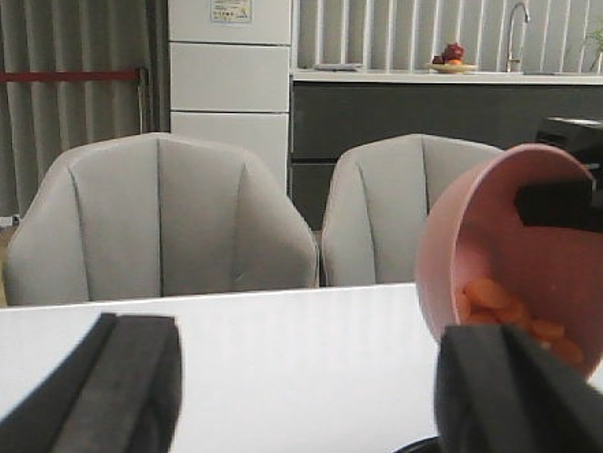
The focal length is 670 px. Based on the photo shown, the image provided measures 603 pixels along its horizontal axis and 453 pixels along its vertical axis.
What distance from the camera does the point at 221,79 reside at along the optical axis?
317.5cm

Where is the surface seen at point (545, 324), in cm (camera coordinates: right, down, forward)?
(14.2, 5.7, 39.3)

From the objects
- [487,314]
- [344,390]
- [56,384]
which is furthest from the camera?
[344,390]

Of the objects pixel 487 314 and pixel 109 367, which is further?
pixel 487 314

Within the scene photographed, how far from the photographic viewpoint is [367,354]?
0.741 m

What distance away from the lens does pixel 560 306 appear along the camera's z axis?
396 millimetres

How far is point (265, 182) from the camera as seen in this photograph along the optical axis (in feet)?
3.801

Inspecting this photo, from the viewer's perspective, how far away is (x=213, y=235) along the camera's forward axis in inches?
45.37

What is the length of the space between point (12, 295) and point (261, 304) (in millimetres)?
388

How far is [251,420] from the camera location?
608 millimetres

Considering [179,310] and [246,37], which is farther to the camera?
[246,37]

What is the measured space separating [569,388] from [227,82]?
3.196 meters

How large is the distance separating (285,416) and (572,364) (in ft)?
1.006

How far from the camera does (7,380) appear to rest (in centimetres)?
66.7

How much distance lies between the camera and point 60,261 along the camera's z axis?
1.042 meters

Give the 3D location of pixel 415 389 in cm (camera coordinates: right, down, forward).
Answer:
(11.3, 16.1, 66.7)

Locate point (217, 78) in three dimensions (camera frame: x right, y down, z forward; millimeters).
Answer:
(-399, -704, 3171)

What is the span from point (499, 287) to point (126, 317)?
323 millimetres

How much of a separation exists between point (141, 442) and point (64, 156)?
1.113 metres

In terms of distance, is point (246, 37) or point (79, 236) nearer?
point (79, 236)

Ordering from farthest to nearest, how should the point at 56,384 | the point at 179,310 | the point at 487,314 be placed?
the point at 179,310, the point at 487,314, the point at 56,384

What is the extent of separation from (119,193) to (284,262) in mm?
300

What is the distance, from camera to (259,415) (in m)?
0.615
